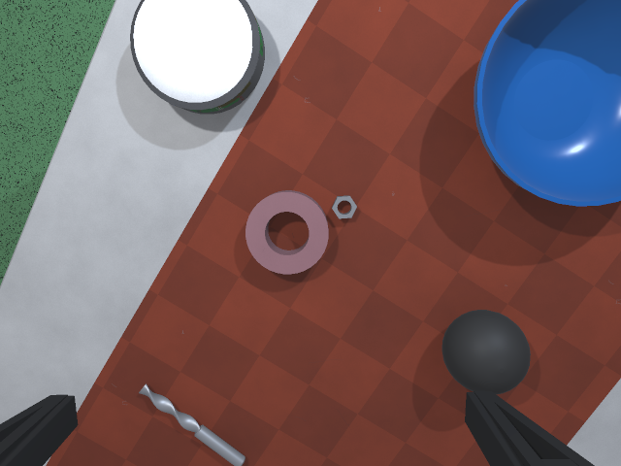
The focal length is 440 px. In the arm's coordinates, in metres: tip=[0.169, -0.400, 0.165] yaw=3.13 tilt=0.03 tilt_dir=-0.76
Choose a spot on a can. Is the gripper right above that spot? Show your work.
Can: at (198, 51)
Spot straight below the gripper: (305, 236)
Offset right in the image ≈ -0.066 m
Offset up in the image ≈ 0.126 m
Image right, in the arm's axes = (cos(yaw), sin(yaw)) = (cos(3.13), sin(3.13)) = (-1.000, 0.012)
Image up, in the arm's axes = (-sin(yaw), cos(yaw)) = (-0.012, -1.000)
Move = offset right × image right + offset up × image up = -0.066 × (-1.000, 0.012) + 0.126 × (-0.012, -1.000) = (0.064, -0.127) m
Target = tip + move = (0.169, -0.400) + (0.064, -0.127) = (0.233, -0.527) m
Distance to move = √(0.064² + (-0.127)²) = 0.142 m
Lined up (within 0.02 m)? 0.142 ≥ 0.02, so no
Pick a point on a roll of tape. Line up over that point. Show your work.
Roll of tape: at (276, 253)
Spot straight below the gripper: (305, 236)
Offset right in the image ≈ -0.021 m
Offset up in the image ≈ -0.009 m
Image right, in the arm's axes = (cos(yaw), sin(yaw)) = (cos(3.13), sin(3.13)) = (-1.000, 0.012)
Image up, in the arm's axes = (-sin(yaw), cos(yaw)) = (-0.012, -1.000)
Move = offset right × image right + offset up × image up = -0.021 × (-1.000, 0.012) + (-0.009) × (-0.012, -1.000) = (0.021, 0.009) m
Target = tip + move = (0.169, -0.400) + (0.021, 0.009) = (0.190, -0.391) m
Distance to move = √(0.021² + 0.009²) = 0.023 m
Lined up before moving (within 0.02 m)? 0.023 ≥ 0.02, so no
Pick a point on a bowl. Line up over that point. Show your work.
Bowl: at (555, 99)
Spot straight below the gripper: (305, 236)
Offset right in the image ≈ 0.179 m
Offset up in the image ≈ 0.098 m
Image right, in the arm's axes = (cos(yaw), sin(yaw)) = (cos(3.13), sin(3.13)) = (-1.000, 0.012)
Image up, in the arm's axes = (-sin(yaw), cos(yaw)) = (-0.012, -1.000)
Move = offset right × image right + offset up × image up = 0.179 × (-1.000, 0.012) + 0.098 × (-0.012, -1.000) = (-0.180, -0.096) m
Target = tip + move = (0.169, -0.400) + (-0.180, -0.096) = (-0.011, -0.496) m
Distance to move = √((-0.180)² + (-0.096)²) = 0.204 m
Lined up before moving (within 0.02 m)? 0.204 ≥ 0.02, so no
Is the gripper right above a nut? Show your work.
Nut: at (351, 210)
Spot straight below the gripper: (305, 236)
Offset right in the image ≈ 0.035 m
Offset up in the image ≈ 0.020 m
Image right, in the arm's axes = (cos(yaw), sin(yaw)) = (cos(3.13), sin(3.13)) = (-1.000, 0.012)
Image up, in the arm's axes = (-sin(yaw), cos(yaw)) = (-0.012, -1.000)
Move = offset right × image right + offset up × image up = 0.035 × (-1.000, 0.012) + 0.020 × (-0.012, -1.000) = (-0.035, -0.020) m
Target = tip + move = (0.169, -0.400) + (-0.035, -0.020) = (0.134, -0.420) m
Distance to move = √((-0.035)² + (-0.020)²) = 0.040 m
Lined up (within 0.02 m)? 0.040 ≥ 0.02, so no
